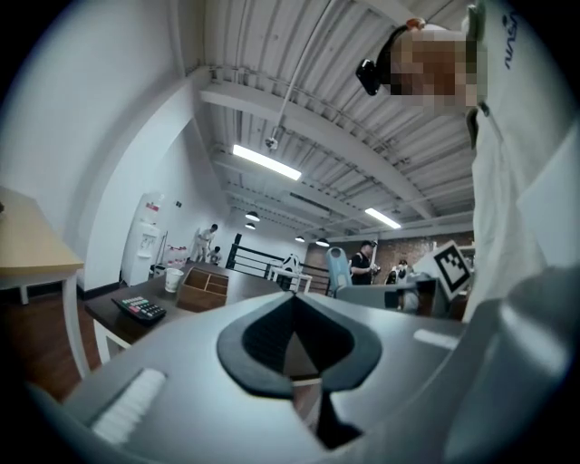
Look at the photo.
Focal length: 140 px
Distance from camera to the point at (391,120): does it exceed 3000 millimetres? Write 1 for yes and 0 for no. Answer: 0
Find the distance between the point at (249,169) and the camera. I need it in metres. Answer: 3.09 metres
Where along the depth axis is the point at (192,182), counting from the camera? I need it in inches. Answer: 98 inches
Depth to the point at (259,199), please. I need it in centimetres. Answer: 482 centimetres
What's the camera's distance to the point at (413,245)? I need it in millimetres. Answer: 3214 millimetres
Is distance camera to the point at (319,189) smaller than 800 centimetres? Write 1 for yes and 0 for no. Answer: 1
